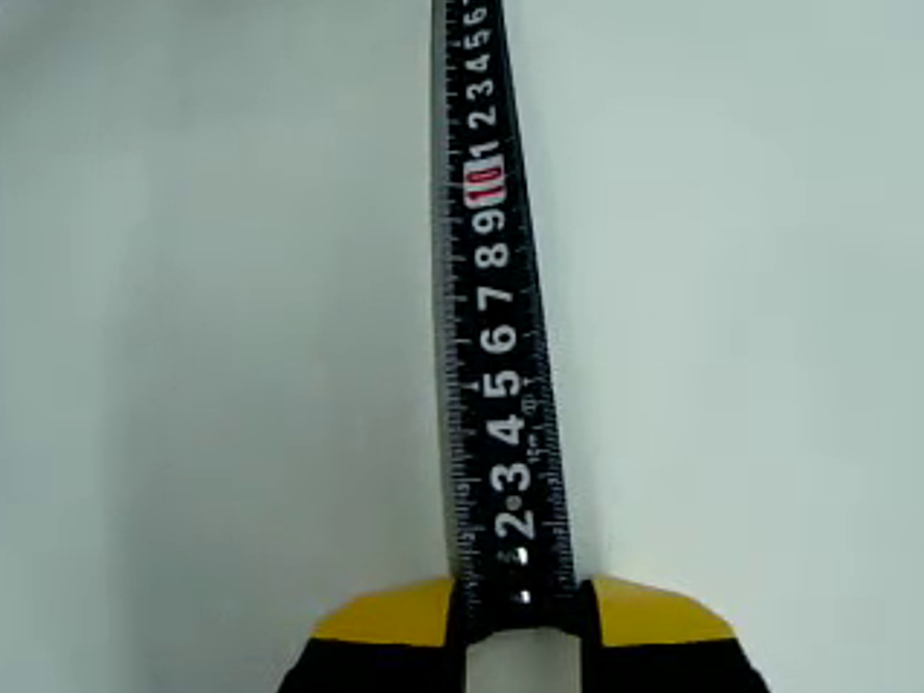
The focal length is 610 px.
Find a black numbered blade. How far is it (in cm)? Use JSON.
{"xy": [511, 546], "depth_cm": 11.5}
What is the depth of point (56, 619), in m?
0.116
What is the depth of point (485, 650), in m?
0.120
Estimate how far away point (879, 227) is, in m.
0.157
